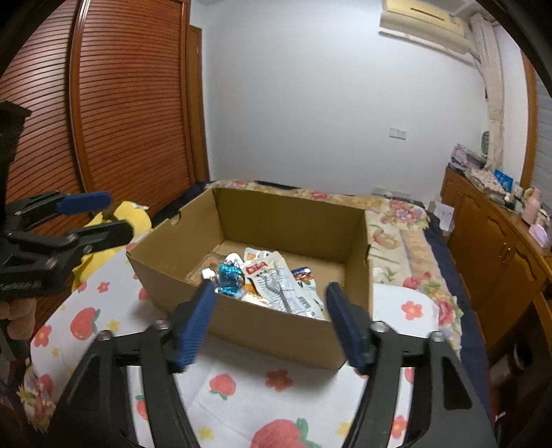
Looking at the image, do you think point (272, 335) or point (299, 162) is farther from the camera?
point (299, 162)

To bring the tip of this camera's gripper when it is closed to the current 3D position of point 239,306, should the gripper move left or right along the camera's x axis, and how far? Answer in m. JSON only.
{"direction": "left", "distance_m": 0.030}

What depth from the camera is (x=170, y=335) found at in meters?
0.069

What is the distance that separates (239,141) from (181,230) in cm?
194.3

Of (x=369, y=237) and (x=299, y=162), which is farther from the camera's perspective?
(x=299, y=162)

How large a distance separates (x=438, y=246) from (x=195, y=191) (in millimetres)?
1392

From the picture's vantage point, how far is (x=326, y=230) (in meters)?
0.377

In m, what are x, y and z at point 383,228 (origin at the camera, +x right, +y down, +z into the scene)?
(0.579, 0.000, 0.984)

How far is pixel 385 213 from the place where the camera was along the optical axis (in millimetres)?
1086

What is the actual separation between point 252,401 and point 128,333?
0.717 ft

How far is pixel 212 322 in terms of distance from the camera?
24.0 centimetres

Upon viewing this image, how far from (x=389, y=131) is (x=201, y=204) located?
1851 millimetres

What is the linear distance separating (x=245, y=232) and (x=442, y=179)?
2112 millimetres

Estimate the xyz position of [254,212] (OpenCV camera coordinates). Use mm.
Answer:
(-31, -31, 412)

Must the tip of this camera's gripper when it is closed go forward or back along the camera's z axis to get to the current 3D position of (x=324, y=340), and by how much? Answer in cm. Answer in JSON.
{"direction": "forward", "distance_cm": 5.3}

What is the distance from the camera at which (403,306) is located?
29.8cm

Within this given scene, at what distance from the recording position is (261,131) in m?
1.932

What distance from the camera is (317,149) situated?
185.9cm

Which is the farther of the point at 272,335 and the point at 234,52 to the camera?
the point at 234,52

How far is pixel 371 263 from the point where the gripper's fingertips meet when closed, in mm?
149

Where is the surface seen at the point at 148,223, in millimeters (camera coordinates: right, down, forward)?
(-448, -19, 692)

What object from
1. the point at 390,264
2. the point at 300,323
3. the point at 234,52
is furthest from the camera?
the point at 234,52

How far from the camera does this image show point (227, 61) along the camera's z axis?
5.250 feet

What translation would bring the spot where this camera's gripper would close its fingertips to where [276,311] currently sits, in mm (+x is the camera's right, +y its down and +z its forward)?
(5, 36, 46)

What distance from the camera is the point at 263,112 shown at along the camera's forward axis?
1.818 metres

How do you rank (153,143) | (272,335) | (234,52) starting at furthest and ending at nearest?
1. (234,52)
2. (153,143)
3. (272,335)

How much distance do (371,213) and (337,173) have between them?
93.8 centimetres
